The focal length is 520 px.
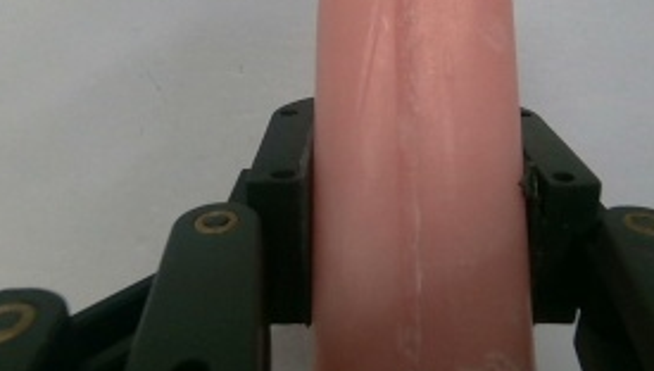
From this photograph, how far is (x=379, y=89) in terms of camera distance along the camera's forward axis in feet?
0.268

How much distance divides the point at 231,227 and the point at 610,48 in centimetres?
10.6

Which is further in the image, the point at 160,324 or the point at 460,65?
the point at 460,65

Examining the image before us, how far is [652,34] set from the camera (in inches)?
4.89

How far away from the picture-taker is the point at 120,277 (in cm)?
12.0

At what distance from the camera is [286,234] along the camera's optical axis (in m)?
0.083

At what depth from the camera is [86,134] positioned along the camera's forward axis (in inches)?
4.94

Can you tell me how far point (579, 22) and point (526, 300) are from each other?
3.28 inches

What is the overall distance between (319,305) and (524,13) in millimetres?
92

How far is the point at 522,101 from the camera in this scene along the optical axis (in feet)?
0.403

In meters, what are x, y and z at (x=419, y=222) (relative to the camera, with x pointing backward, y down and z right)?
(-0.077, 0.005, 0.014)

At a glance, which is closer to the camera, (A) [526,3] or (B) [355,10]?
(B) [355,10]

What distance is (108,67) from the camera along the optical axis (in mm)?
128

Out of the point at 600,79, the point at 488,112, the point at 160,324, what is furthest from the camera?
the point at 600,79

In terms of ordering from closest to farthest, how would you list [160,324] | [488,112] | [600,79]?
[160,324] → [488,112] → [600,79]

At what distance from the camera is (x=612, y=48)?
12.4 centimetres

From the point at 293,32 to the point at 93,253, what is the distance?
69 mm

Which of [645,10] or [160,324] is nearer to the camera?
[160,324]

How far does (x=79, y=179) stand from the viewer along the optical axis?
124mm

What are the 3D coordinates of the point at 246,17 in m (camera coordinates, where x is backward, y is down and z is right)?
(-0.129, -0.042, -0.020)

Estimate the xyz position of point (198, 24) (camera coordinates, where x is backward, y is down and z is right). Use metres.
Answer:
(-0.129, -0.040, -0.032)

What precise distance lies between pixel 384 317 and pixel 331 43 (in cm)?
4.6
